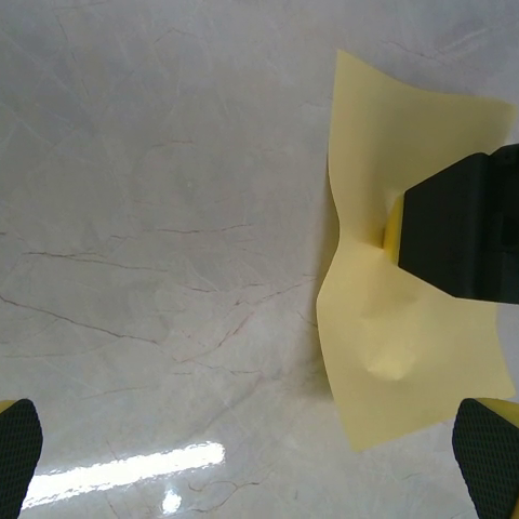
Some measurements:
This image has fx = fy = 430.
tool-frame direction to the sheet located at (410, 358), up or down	down
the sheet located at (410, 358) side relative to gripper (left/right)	right
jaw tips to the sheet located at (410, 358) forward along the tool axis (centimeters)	13.2
